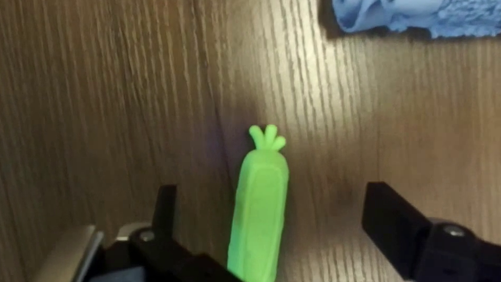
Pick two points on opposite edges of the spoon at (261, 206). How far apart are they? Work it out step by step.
Real size ≈ 2.2 cm
Opposite edges: (234, 203), (284, 210)
Size in the image = √((284 - 234)² + (210 - 203)²) = 50 px
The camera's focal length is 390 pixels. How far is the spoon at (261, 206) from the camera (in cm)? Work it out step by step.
Depth = focal length · real size / size in the image = 390 · 2.2 / 50 = 17.2 cm
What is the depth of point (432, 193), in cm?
18.3
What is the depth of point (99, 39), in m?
0.176
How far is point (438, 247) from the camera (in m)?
0.101
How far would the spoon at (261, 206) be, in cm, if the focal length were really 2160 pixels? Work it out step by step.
Depth = focal length · real size / size in the image = 2160 · 2.2 / 50 = 95.0 cm
